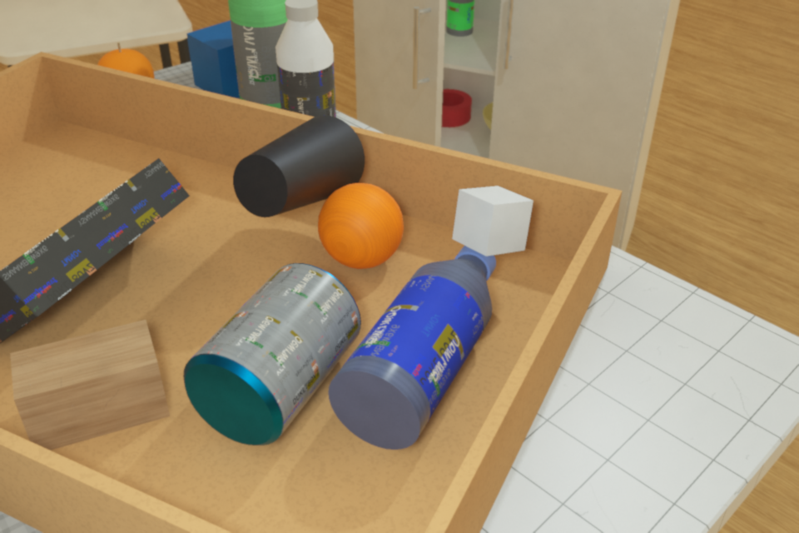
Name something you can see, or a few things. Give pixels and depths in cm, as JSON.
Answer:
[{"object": "can", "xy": [272, 354], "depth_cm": 52.0}, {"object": "block", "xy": [88, 386], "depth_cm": 53.0}]

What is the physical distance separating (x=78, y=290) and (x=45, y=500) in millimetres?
239

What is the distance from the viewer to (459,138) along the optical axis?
2035 mm

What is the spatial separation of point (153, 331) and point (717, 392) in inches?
16.16

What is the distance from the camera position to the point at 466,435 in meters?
0.558

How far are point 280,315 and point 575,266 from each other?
20.4cm

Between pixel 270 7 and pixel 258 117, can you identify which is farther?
pixel 270 7

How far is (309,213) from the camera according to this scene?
30.12 inches

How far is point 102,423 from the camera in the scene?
0.552 meters

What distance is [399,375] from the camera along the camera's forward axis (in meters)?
0.516

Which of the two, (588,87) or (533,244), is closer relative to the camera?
(533,244)

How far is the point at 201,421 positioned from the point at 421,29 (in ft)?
3.933

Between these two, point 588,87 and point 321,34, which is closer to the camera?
point 321,34

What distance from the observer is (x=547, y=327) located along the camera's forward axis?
0.535 meters

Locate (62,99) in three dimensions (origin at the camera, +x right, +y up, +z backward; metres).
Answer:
(-0.349, 0.173, -0.883)

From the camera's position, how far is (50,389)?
0.522 metres

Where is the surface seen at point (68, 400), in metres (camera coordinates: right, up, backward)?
(-0.206, -0.084, -0.531)

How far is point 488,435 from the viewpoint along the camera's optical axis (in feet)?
1.523
